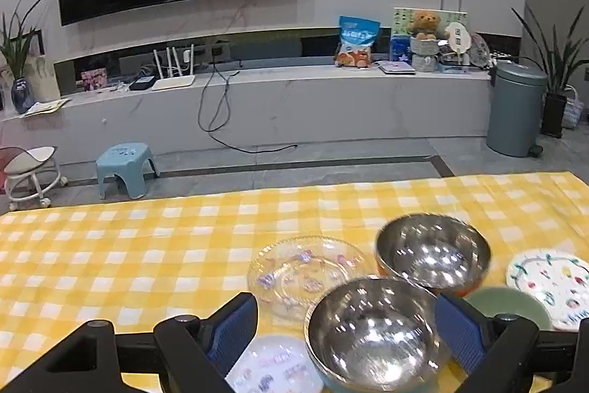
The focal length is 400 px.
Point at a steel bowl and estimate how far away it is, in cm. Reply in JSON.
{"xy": [437, 253], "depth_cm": 44.4}
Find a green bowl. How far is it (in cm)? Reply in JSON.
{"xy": [494, 299], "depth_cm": 38.0}
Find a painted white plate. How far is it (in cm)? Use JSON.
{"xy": [572, 289], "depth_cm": 43.9}
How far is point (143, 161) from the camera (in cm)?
145.9
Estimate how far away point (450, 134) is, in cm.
187.3
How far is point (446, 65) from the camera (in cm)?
182.3
